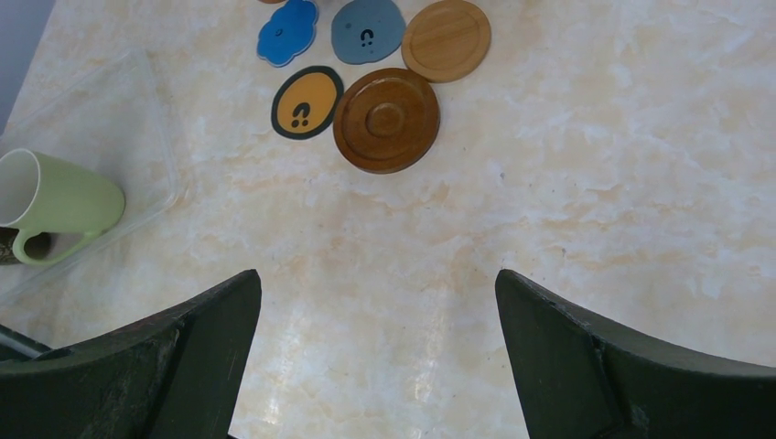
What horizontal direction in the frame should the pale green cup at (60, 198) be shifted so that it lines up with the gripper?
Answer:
right
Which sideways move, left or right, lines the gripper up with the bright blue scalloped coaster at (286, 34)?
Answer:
left
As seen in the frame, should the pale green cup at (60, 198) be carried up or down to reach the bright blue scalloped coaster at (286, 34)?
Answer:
up
